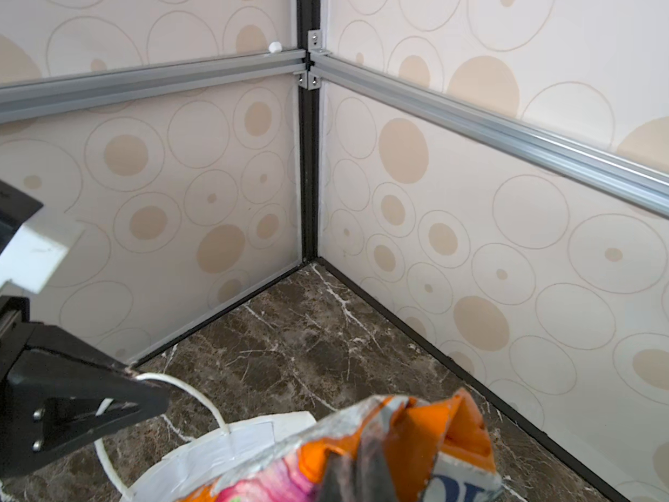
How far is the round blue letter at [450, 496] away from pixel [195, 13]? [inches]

23.9 inches

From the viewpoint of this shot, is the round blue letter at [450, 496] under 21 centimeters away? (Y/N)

Y

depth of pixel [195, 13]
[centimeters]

52.1 centimeters

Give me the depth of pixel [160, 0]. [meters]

0.486 meters

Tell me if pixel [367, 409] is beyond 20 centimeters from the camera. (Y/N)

N

